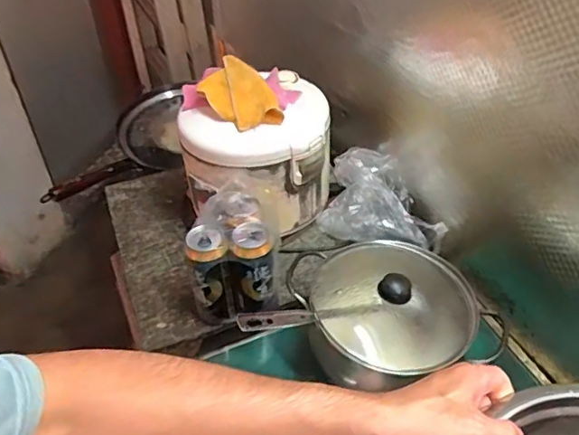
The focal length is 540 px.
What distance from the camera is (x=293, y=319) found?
68.7cm

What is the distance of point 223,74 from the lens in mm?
905

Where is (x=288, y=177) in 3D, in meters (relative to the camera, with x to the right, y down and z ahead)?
(-0.001, -0.067, 0.908)

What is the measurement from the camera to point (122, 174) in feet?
4.103

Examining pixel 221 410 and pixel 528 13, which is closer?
pixel 221 410

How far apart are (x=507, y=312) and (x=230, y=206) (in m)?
0.465

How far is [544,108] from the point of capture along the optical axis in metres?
0.660

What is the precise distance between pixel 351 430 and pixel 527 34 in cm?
51.3

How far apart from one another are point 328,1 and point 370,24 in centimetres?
15.5

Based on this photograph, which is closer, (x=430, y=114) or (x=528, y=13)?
(x=528, y=13)

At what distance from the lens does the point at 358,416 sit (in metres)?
0.397

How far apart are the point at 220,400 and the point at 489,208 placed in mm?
644

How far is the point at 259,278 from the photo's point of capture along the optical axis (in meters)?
0.804

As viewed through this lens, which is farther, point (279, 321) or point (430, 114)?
point (430, 114)

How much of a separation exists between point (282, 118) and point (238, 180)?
0.123m

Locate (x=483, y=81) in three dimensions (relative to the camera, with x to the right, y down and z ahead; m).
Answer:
(0.272, -0.190, 0.742)

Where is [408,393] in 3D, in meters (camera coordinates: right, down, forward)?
(0.093, 0.137, 0.416)

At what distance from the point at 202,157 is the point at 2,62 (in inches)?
41.05

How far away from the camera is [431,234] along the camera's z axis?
3.007ft

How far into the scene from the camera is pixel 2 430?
0.312 m

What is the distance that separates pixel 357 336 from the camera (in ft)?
2.669

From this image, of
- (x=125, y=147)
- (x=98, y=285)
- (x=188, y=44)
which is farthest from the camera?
(x=98, y=285)

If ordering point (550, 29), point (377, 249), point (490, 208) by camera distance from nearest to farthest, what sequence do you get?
point (550, 29) < point (377, 249) < point (490, 208)
